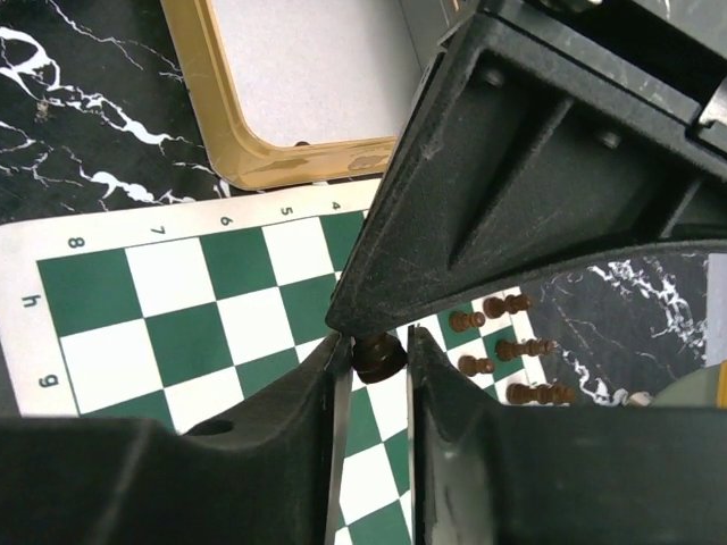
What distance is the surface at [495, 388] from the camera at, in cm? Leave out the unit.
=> 37.1
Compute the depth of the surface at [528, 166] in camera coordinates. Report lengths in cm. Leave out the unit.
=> 10.4
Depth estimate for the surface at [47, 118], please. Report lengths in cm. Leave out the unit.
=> 25.4
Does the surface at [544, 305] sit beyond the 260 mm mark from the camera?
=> yes
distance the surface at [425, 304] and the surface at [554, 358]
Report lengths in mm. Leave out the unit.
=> 331
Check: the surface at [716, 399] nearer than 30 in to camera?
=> yes
